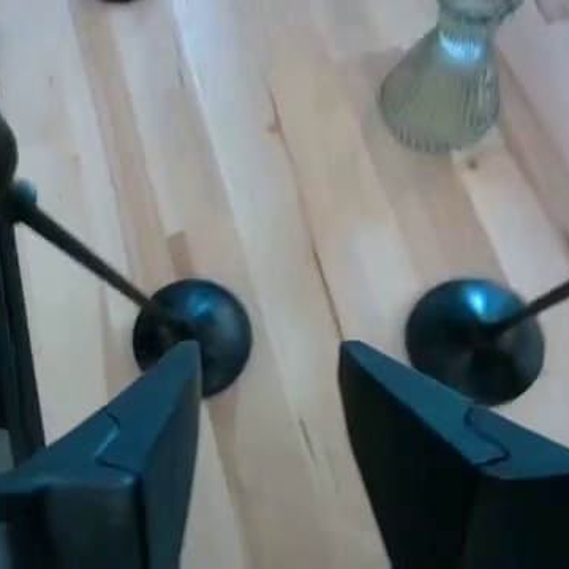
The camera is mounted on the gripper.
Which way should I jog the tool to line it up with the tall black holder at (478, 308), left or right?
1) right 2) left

1) right

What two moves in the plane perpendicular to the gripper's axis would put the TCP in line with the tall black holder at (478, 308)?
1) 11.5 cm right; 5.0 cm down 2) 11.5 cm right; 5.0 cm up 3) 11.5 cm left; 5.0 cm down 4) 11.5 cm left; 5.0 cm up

1) 11.5 cm right; 5.0 cm down

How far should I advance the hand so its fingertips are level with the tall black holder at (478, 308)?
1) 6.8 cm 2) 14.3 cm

2) 14.3 cm

